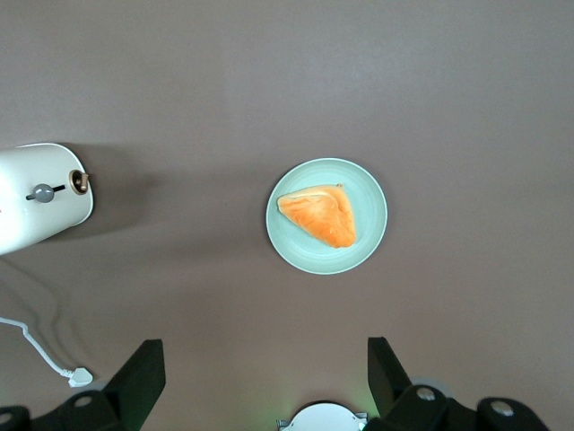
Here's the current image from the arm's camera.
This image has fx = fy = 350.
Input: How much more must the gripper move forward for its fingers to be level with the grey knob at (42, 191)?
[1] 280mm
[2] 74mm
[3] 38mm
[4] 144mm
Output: 1
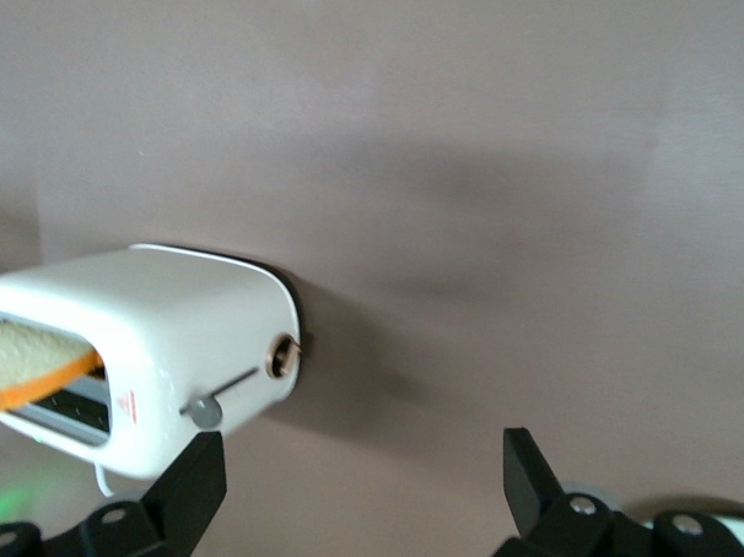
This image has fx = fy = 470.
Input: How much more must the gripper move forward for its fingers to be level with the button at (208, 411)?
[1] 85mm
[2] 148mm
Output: 2
